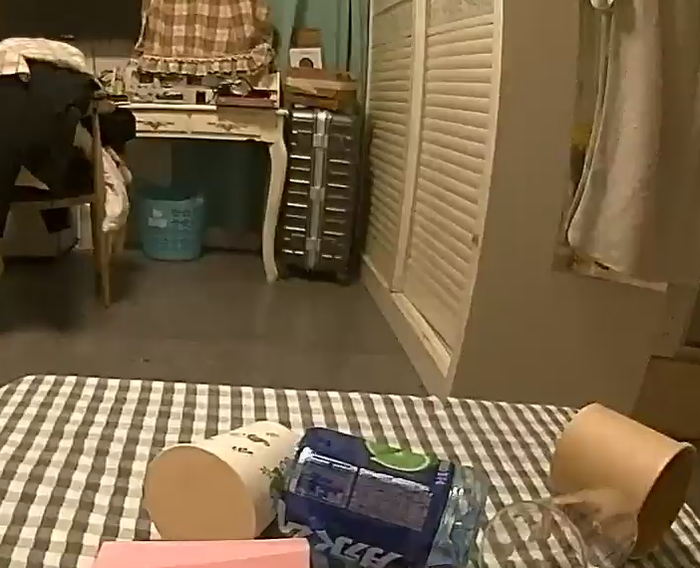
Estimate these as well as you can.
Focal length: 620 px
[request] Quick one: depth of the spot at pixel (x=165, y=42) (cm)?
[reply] 243.9 cm
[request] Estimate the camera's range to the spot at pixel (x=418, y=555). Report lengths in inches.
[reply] 11.6 in
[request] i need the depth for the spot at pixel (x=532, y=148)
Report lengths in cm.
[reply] 137.6 cm
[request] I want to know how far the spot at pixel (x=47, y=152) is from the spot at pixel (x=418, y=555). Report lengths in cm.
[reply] 156.7 cm
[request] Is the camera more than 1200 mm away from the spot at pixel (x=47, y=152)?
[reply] yes
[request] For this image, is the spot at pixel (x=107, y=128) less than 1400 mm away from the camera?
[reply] no
